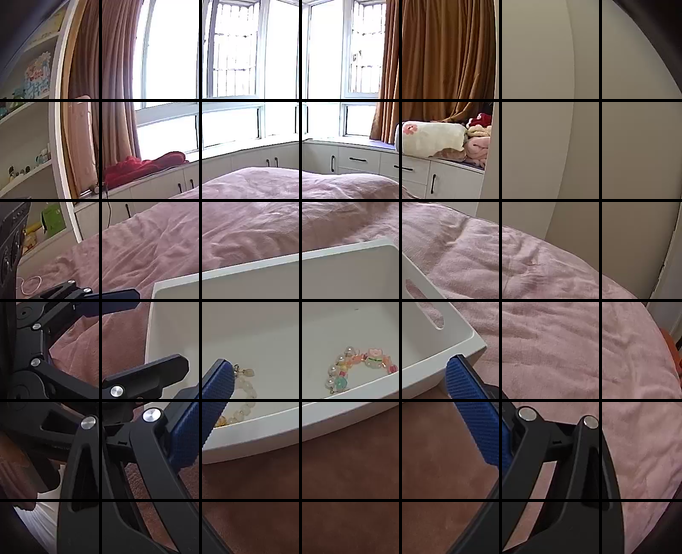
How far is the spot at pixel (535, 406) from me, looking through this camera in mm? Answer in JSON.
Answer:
{"value_mm": 232}
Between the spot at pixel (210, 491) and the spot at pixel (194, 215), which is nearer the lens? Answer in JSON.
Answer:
{"value": "spot at pixel (210, 491)"}
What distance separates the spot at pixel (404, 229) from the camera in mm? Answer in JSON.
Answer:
{"value_mm": 564}
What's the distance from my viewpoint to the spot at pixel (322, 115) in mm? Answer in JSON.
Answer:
{"value_mm": 2364}
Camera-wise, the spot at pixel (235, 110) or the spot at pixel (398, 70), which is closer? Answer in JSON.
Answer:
{"value": "spot at pixel (398, 70)"}
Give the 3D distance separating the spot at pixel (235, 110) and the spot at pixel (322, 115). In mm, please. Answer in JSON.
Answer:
{"value_mm": 937}
